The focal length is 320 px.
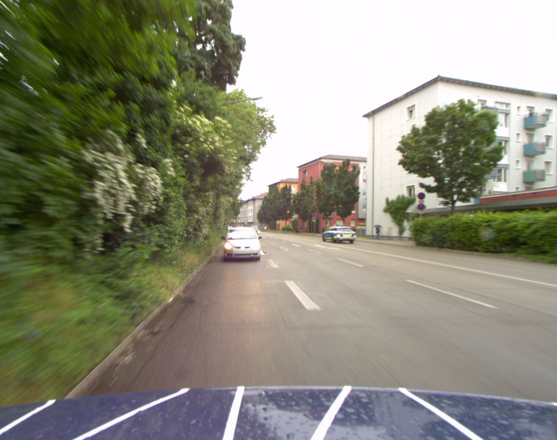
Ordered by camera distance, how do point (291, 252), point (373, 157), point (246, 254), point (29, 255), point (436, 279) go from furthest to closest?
point (373, 157)
point (291, 252)
point (246, 254)
point (436, 279)
point (29, 255)

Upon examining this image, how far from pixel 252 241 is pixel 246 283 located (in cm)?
601

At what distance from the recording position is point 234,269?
1209 cm

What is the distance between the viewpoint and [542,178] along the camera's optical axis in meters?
35.4

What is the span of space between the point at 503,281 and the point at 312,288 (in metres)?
5.40

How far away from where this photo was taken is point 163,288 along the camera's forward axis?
22.3 ft

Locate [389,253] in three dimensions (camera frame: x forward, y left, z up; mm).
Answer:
(18589, -6023, -1909)

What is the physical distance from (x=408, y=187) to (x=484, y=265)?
22624mm

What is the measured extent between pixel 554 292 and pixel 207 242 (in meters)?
12.8

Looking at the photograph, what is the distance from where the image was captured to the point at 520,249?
17945mm

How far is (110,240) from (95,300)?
199 cm

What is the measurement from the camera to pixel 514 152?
35.3 metres

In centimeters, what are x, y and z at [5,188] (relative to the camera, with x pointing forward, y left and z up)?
(271, 261, 30)

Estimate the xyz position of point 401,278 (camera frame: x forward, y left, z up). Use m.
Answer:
(10.12, -3.64, -1.79)

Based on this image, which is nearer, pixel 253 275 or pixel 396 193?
pixel 253 275

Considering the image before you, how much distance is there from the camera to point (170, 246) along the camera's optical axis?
7.91 meters

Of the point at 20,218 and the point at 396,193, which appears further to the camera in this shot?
the point at 396,193

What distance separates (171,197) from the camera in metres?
7.37

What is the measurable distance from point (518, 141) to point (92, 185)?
41325 mm

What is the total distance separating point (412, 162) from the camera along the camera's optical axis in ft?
79.7

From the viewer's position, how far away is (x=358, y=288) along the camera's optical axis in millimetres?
8433

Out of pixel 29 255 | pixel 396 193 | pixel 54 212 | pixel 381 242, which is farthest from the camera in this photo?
pixel 396 193

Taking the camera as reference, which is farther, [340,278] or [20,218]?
[340,278]
